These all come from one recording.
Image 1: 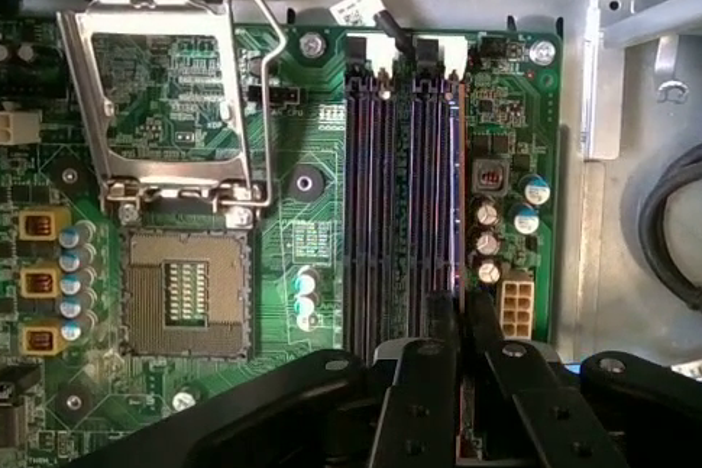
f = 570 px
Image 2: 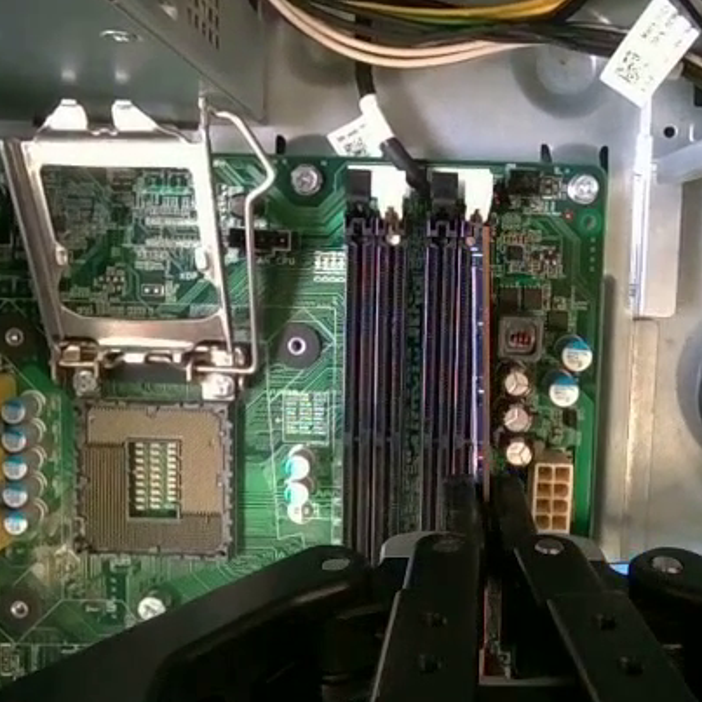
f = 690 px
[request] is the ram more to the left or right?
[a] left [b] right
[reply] b
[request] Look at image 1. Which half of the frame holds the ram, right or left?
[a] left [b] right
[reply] b
